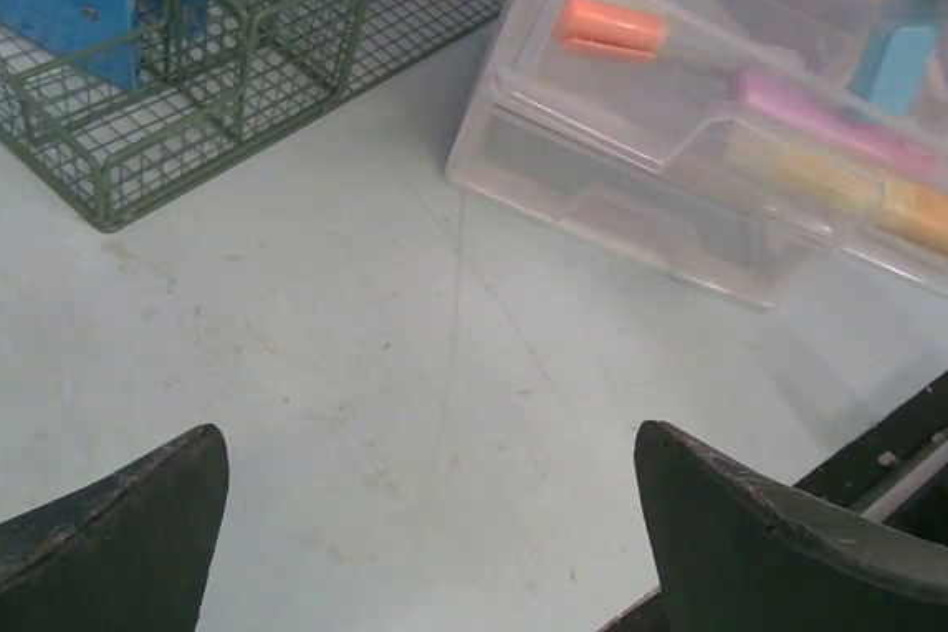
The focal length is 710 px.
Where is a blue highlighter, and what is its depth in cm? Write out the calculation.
Position in the image: (887, 80)
Edge pixels: (881, 18), (937, 41)
Size in the image = sqrt((937 - 881)**2 + (41 - 18)**2) = 61 px
Physical size ~ 2.6 cm
Depth = focal length * physical size / size in the image = 710 * 2.6 / 61 = 30.3 cm
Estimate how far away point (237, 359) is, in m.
0.336
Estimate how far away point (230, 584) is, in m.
0.285
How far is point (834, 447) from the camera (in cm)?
42.2
